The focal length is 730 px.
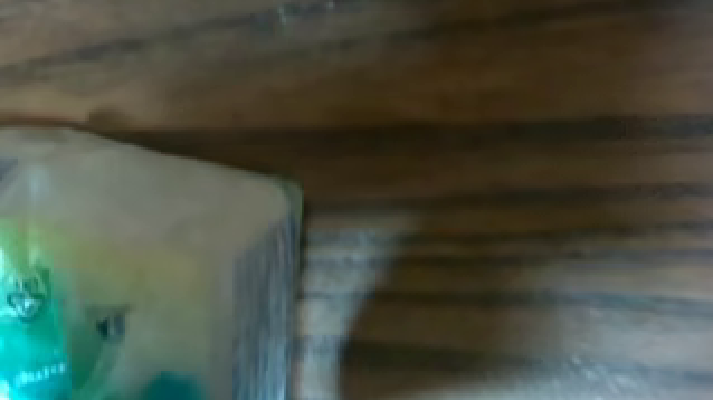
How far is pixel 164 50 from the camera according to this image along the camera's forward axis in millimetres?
85

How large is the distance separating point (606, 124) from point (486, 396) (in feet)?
0.128

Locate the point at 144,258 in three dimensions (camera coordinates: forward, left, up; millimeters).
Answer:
(74, 22, -6)

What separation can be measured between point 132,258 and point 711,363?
0.068 meters

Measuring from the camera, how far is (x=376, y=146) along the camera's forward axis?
0.087 metres

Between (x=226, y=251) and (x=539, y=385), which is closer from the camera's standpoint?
(x=226, y=251)

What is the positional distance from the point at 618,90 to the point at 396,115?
23mm

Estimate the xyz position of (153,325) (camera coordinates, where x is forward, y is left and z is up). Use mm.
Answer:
(75, 22, -13)

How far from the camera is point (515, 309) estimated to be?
0.307 feet

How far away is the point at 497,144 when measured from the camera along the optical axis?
8.5 cm

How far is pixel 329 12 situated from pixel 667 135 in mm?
38

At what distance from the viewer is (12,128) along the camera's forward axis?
92mm

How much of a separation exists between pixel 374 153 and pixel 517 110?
1.6 cm

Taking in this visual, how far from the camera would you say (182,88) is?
0.087 metres

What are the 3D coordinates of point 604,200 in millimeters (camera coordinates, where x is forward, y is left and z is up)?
(86, -27, 0)

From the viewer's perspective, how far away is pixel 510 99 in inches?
3.25

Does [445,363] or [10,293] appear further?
[445,363]

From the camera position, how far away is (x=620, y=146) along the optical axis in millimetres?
83

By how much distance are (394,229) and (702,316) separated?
36 millimetres

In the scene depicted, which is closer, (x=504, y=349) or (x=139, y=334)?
(x=139, y=334)

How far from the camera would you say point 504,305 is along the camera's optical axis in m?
0.093
